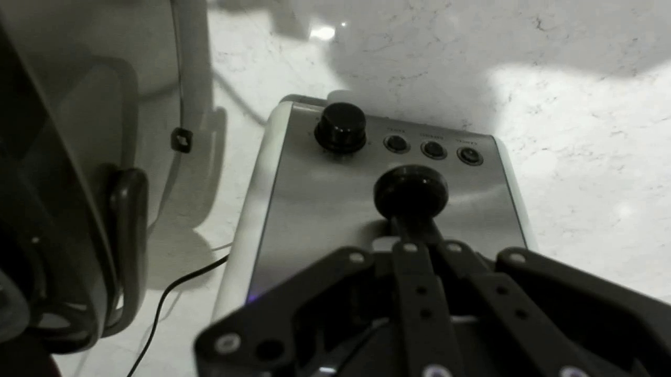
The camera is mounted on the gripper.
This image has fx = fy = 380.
(1) Can you measure the black lever at (x=411, y=189) to the dial at (x=342, y=127)? (in inches)
Solution: 2.4
(2) If you stretched a string from the surface at (x=425, y=313) straight to the surface at (x=342, y=36), how long would it be? (in inches)
Solution: 7.3
(3) which of the black lever at (x=411, y=189) and the surface at (x=425, y=313) does the camera see from farther away
Solution: black lever at (x=411, y=189)
(4) Does the surface at (x=205, y=283) appear deeper in the image than the dial at (x=342, y=127)? Answer yes or no.
Solution: yes
(5) Could you estimate how far the surface at (x=240, y=342) is from the camera? (in inches)
Solution: 3.4
(6) Where along the depth axis is the surface at (x=342, y=36), counting from the camera? (in inches)
Solution: 9.1
